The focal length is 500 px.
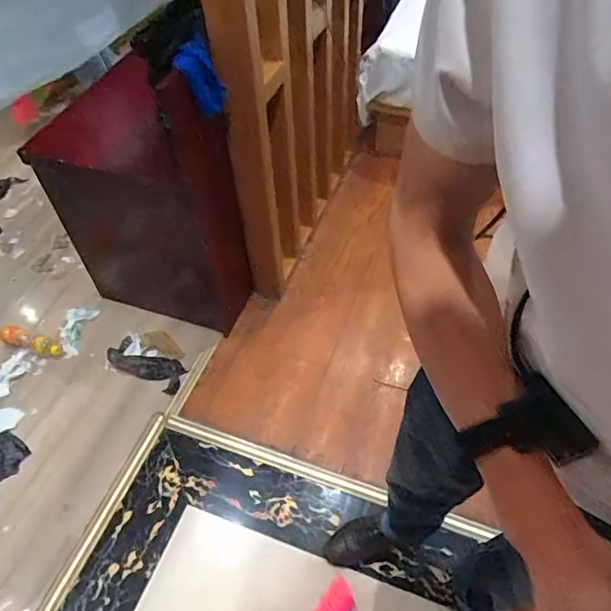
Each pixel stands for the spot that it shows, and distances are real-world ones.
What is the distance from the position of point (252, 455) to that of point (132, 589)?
44.3 centimetres

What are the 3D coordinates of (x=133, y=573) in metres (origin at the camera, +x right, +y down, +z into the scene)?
(-0.432, 0.673, 1.218)

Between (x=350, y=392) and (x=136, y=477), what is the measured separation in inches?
25.94

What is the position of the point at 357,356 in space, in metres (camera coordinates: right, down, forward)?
(0.162, 0.159, 1.559)

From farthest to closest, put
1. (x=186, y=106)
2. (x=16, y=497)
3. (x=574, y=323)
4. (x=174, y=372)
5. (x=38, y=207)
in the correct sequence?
(x=38, y=207), (x=174, y=372), (x=16, y=497), (x=186, y=106), (x=574, y=323)

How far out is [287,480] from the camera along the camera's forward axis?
4.475 feet

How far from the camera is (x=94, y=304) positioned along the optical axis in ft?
6.26

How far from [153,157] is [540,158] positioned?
1.19m

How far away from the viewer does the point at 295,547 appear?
4.135ft

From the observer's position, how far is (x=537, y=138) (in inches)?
10.44

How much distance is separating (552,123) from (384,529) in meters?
1.18

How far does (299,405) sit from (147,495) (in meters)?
0.49

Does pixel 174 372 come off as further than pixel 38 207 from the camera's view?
No

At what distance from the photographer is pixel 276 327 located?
1.63 m

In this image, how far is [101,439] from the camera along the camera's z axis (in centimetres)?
146.8

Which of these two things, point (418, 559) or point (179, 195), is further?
point (179, 195)

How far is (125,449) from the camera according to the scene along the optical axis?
4.764ft

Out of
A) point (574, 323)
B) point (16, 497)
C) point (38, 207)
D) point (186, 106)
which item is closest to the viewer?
point (574, 323)

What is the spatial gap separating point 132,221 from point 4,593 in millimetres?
1036

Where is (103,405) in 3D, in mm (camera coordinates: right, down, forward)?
(-627, 312, 1521)

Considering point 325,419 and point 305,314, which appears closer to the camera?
point 325,419

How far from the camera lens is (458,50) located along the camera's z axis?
270 millimetres

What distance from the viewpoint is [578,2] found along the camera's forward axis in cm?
22.4
